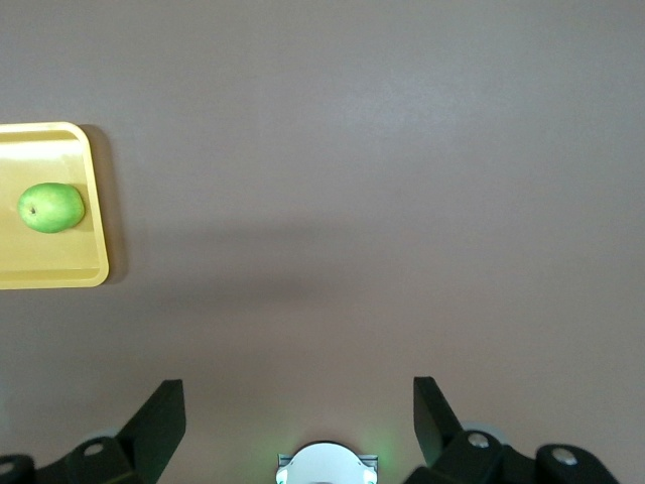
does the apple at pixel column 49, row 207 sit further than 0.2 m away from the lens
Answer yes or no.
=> Yes.
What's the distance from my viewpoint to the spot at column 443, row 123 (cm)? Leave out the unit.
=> 59.2
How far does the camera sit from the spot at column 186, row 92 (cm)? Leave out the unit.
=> 59.9
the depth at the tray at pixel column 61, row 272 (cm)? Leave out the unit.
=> 66.1
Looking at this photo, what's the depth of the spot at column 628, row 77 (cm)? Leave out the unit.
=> 56.5
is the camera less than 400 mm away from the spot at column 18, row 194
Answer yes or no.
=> No.
